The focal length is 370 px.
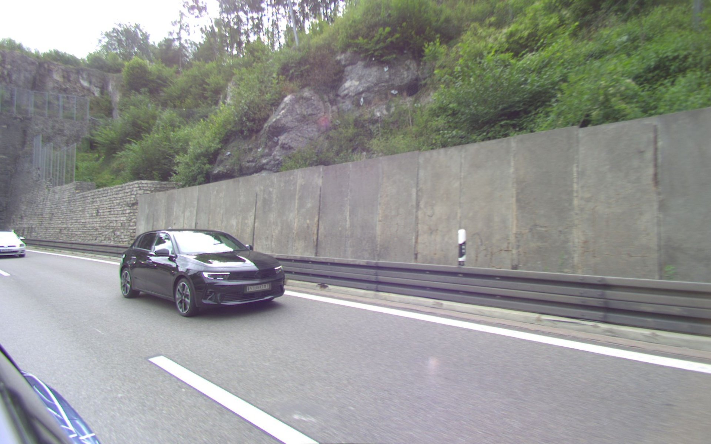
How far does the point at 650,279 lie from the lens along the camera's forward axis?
4.79 m

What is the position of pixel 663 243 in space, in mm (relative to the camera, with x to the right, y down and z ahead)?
(4375, 309, 5164)

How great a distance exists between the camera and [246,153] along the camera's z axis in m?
17.1

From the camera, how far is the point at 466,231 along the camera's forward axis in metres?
7.03

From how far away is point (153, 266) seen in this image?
708cm

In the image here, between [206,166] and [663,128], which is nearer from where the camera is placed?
[663,128]

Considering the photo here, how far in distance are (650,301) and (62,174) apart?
126ft

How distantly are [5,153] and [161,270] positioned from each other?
48.3 m

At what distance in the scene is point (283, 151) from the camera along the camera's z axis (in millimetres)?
15804

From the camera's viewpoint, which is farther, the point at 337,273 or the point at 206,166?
the point at 206,166

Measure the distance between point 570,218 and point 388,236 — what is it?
3592 millimetres

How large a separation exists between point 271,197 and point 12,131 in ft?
154

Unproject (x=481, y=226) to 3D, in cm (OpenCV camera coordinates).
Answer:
(245, 11, 689)

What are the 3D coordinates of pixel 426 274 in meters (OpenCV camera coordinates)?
(1.47, 1.00, 7.03)

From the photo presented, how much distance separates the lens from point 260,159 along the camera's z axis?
16538 millimetres

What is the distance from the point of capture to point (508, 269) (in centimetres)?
650

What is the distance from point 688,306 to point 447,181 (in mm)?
4090

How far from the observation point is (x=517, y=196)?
256 inches

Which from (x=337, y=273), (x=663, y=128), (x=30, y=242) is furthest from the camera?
(x=30, y=242)

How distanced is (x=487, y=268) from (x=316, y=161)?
799 centimetres

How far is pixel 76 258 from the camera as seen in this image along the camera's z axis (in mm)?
20569

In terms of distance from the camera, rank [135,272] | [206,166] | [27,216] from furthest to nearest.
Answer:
[27,216]
[206,166]
[135,272]

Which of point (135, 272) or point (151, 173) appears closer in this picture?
point (135, 272)
